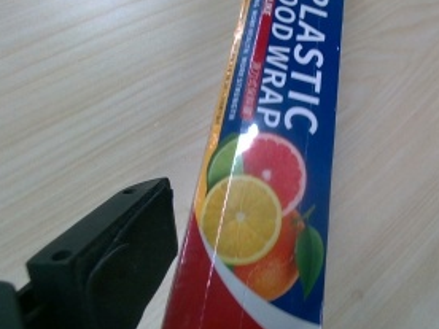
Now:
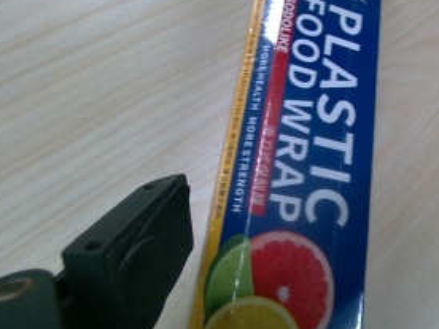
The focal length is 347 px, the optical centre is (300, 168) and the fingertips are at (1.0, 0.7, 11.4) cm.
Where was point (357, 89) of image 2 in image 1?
[324, 43]
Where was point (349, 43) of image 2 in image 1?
[318, 12]
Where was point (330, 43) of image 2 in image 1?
[303, 11]
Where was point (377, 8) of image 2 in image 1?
out of view
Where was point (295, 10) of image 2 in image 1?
out of view
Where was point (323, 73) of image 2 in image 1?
[298, 30]
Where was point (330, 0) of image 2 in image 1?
out of view
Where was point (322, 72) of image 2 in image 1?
[297, 29]
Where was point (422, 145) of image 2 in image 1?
[390, 109]
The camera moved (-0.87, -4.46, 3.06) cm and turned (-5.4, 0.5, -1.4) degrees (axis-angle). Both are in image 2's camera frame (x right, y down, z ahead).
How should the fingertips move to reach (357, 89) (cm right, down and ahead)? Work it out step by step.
In image 1: (324, 43)
Lens distortion: small
Corrected for the turn = (324, 43) rotated by (5.4, -0.5, 1.4) degrees = (325, 5)
Shift in y = 5 - 89 = -84 px
Pixels from centre = 5 - 168 = -163 px
Depth = (focal length · move down - pixels from centre · move ahead) / shift = (347 · (-4.46) - (-163) · 3.06) / (-84) = (-1547.62 - (-498.78)) / (-84) = -1048.84 / (-84) = 12.5 cm
Right of the camera = (x - centre x) · depth / focal length = (357 - 300) · 12.5 / 347 = 2.1 cm
Down from the camera = (y - centre y) · depth / focal length = (89 - 168) · 12.5 / 347 = -2.8 cm
From the fingertips = (right, down, depth) - fingertips = (2.1, -2.8, 12.5) - (1.0, 0.7, 11.4) = (1.1, -3.5, 1.1) cm
Between the fingers? no
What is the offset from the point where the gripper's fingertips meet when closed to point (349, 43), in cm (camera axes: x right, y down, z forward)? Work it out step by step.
In image 1: (318, 12)
Lens distortion: small
Corrected for the turn = (318, 12) rotated by (5.4, -0.5, 1.4) degrees = (320, -29)
Shift in y = -29 - 43 = -72 px
Pixels from centre = -29 - 168 = -197 px
Depth = (focal length · move down - pixels from centre · move ahead) / shift = (347 · (-4.46) - (-197) · 3.06) / (-72) = (-1547.62 - (-602.82)) / (-72) = -944.8 / (-72) = 13.1 cm
Right of the camera = (x - centre x) · depth / focal length = (349 - 300) · 13.1 / 347 = 1.8 cm
Down from the camera = (y - centre y) · depth / focal length = (43 - 168) · 13.1 / 347 = -4.7 cm
From the fingertips = (right, down, depth) - fingertips = (1.8, -4.7, 13.1) - (1.0, 0.7, 11.4) = (0.8, -5.4, 1.7) cm
Between the fingers? no
